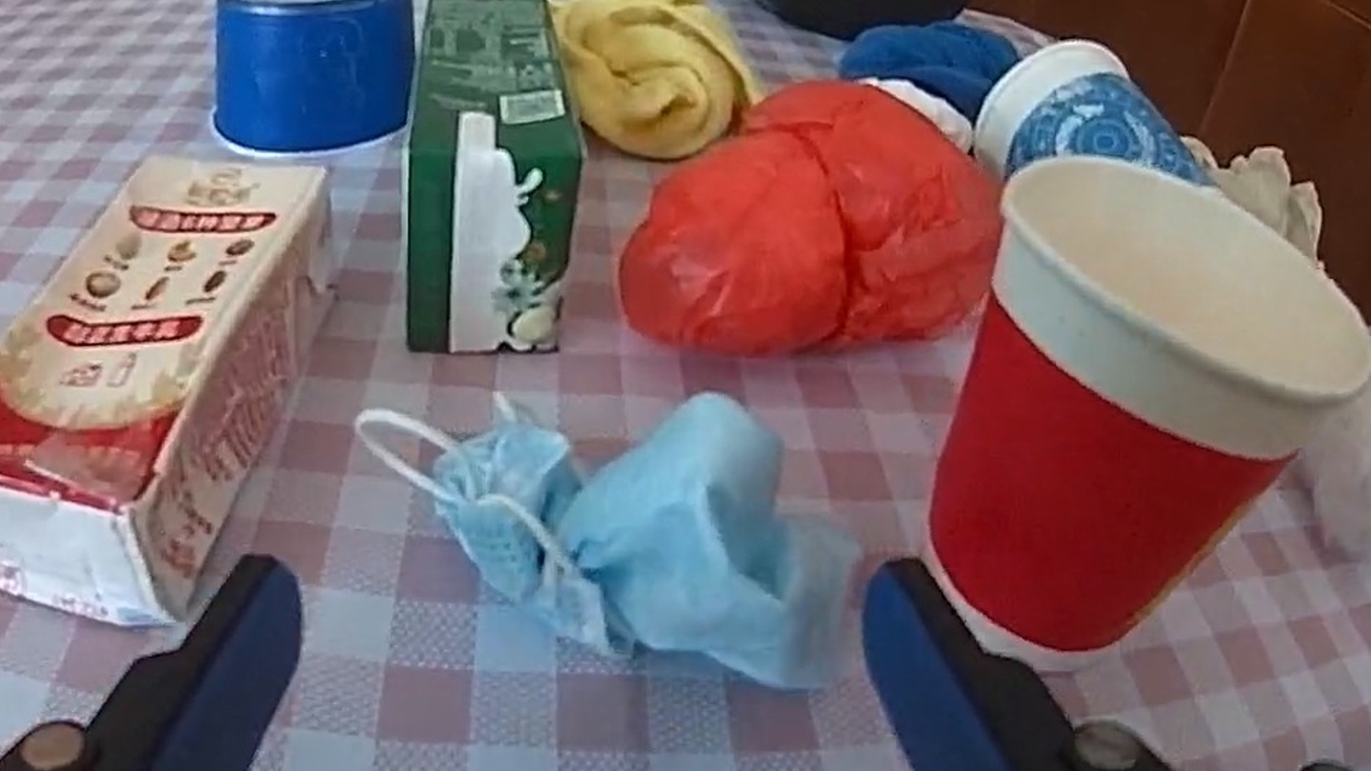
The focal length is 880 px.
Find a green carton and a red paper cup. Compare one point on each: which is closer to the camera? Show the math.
Green carton: at (491, 128), depth ≈ 18.5 cm
Red paper cup: at (1158, 354), depth ≈ 9.9 cm
Compare the depths: 9.9 < 18.5
Answer: red paper cup
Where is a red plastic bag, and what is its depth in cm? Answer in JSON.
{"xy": [832, 225], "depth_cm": 19.3}
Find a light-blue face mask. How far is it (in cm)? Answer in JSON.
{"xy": [666, 548], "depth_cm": 12.1}
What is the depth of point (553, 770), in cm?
12.7
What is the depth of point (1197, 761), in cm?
12.5
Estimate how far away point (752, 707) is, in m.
0.138
